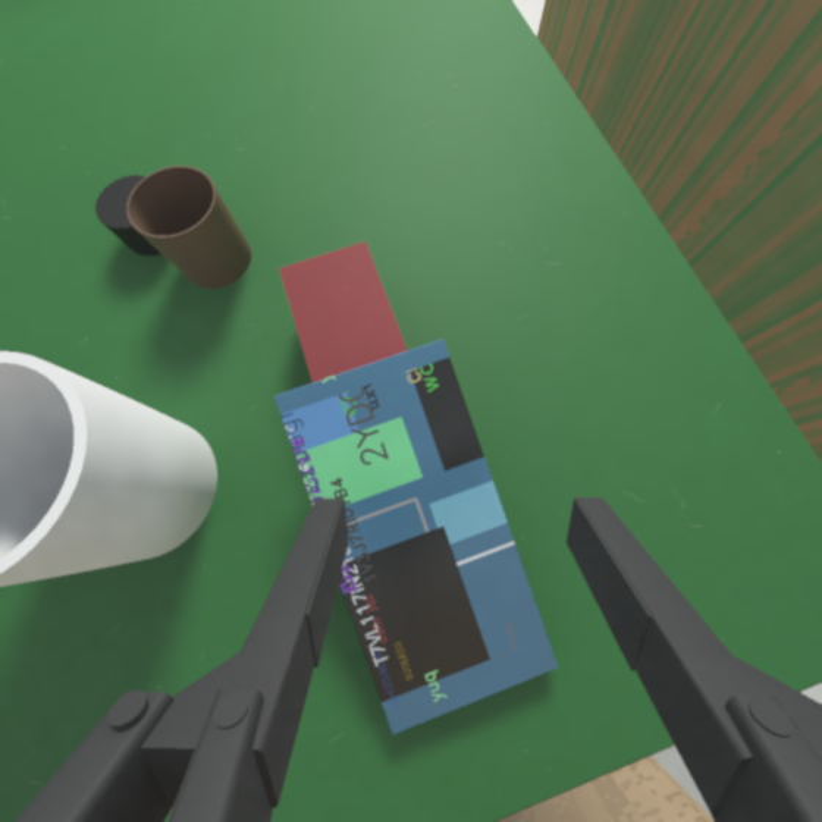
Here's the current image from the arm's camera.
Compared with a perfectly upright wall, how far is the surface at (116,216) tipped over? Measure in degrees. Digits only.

90

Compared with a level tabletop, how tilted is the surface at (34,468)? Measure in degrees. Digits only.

88

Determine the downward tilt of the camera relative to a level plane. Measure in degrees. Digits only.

74

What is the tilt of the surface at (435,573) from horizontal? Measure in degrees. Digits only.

16

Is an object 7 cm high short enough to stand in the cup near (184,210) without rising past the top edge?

No.

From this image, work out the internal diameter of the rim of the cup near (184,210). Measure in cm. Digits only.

5

